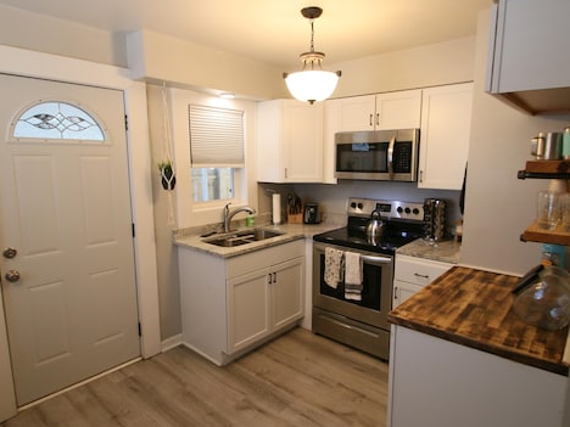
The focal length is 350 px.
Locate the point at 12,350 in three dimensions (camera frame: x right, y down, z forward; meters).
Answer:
(-1.67, 0.85, 2.20)

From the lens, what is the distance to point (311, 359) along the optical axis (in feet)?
9.09

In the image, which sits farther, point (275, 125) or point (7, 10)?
point (275, 125)

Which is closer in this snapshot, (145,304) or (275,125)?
(145,304)

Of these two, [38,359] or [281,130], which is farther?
[281,130]

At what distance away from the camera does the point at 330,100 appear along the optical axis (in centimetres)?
312

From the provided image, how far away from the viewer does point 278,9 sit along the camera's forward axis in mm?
2023

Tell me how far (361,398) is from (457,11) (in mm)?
2497

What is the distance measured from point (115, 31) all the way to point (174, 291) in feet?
6.52

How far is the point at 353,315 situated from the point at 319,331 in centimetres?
43

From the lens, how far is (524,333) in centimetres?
121

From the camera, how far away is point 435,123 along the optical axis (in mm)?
2554

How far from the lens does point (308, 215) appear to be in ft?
11.6

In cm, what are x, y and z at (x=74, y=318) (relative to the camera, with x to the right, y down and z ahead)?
(-145, 72, 245)

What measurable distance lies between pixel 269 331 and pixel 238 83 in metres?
2.11

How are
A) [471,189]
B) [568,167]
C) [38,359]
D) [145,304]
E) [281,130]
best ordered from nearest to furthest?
1. [568,167]
2. [471,189]
3. [38,359]
4. [145,304]
5. [281,130]

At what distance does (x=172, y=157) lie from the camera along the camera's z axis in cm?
281

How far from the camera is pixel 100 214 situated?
8.18 feet

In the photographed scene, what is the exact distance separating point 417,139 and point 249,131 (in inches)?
61.6

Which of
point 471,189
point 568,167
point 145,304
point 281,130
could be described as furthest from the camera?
point 281,130

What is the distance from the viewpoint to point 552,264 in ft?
4.75

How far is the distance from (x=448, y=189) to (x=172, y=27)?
2.23 m

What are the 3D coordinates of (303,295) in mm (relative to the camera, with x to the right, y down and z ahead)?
(176, 742, 3182)
